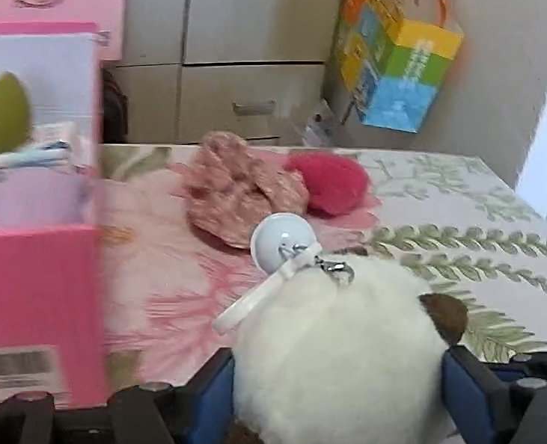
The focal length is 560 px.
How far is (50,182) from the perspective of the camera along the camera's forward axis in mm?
335

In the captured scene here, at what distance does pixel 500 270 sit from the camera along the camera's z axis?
1.277 feet

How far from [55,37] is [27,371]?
0.283 metres

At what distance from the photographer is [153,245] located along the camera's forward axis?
360mm

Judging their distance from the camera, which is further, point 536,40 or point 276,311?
point 536,40

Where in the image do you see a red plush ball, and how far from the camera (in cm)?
[331, 183], 40.8 cm

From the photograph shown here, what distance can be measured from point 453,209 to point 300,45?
2.771 feet

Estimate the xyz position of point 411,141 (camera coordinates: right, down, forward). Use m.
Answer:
(0.245, -0.145, 0.967)

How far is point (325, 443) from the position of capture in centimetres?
13.5

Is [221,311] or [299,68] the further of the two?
[299,68]

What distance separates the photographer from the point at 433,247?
0.402m

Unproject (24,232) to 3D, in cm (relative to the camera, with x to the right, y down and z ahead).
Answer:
(-8.3, 0.3, 17.2)

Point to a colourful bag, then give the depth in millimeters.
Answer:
(391, 69), 819 millimeters

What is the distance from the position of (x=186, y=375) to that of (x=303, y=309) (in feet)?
0.466

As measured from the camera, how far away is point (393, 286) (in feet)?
0.532

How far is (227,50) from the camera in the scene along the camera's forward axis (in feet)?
3.756

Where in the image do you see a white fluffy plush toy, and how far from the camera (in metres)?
[340,368], 0.142 metres

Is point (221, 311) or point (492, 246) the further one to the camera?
point (492, 246)

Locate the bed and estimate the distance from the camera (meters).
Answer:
[483, 249], 0.410 meters

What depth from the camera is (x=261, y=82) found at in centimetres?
122.1

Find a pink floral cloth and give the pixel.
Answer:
(242, 194)

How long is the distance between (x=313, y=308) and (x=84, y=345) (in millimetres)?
104
